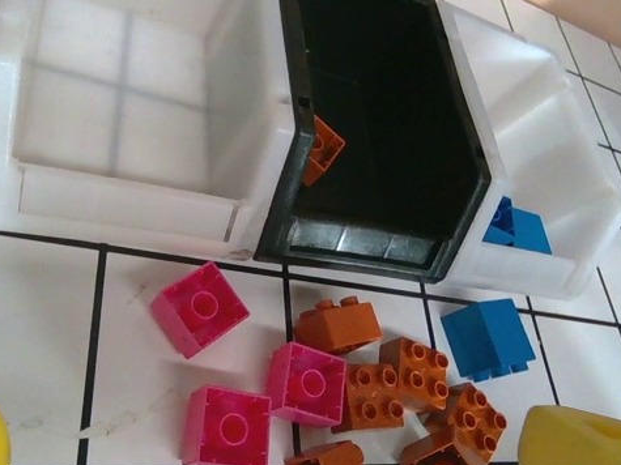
Horizontal move in the image needed to bring the orange brick located at <371, 406> to the pink brick located at <198, 308>: left.
Vertical direction in the photo, the blue brick located at <485, 332> to the orange brick located at <371, 406>: down.
The blue brick located at <485, 332> is placed, relative to the pink brick located at <198, 308>, to the right in this shot.
Vertical direction in the photo, the pink brick located at <198, 308> to the orange brick located at <371, 406>: down.
